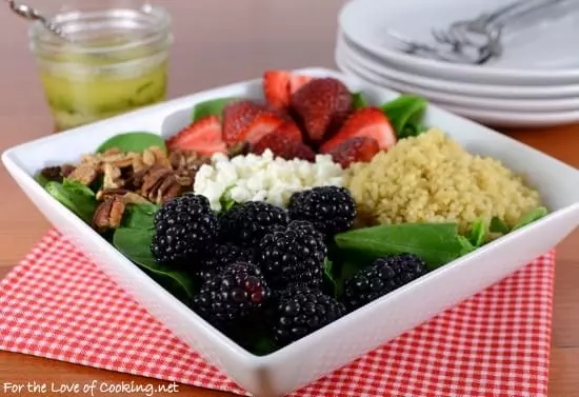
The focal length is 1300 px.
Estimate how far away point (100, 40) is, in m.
0.706
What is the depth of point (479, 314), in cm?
52.7
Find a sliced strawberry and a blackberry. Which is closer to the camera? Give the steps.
Sliced strawberry: at (364, 128), depth ≈ 62.1 cm
Blackberry: at (382, 278), depth ≈ 49.0 cm
Compare the depths: 49.0 < 62.1
Closer: blackberry
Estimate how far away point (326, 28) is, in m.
0.861
